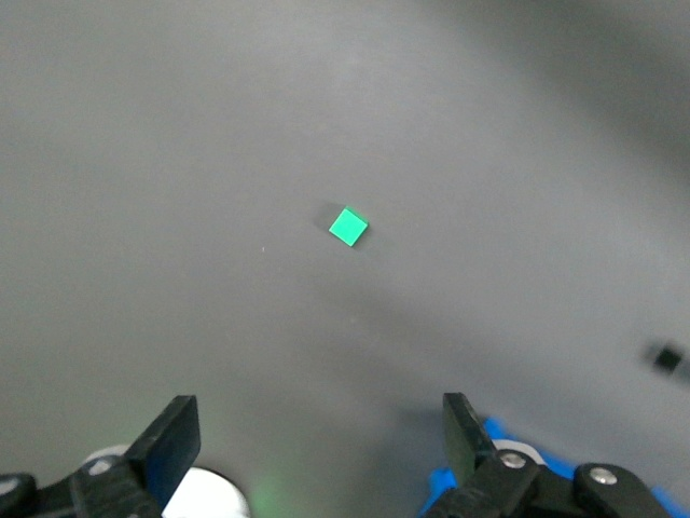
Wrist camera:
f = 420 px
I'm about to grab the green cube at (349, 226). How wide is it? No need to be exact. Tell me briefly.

Around 4 cm across.

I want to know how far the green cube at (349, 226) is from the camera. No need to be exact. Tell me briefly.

About 53 cm.

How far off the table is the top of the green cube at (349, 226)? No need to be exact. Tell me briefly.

It reaches 3 cm.

